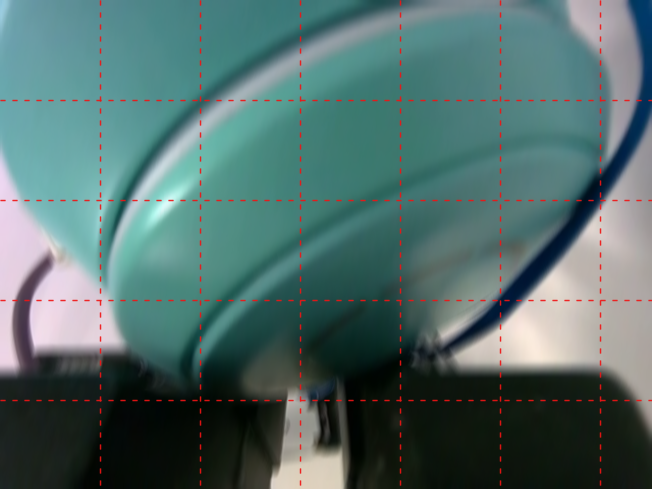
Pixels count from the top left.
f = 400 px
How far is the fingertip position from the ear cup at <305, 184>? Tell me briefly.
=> 10.9 cm from the fingertips.
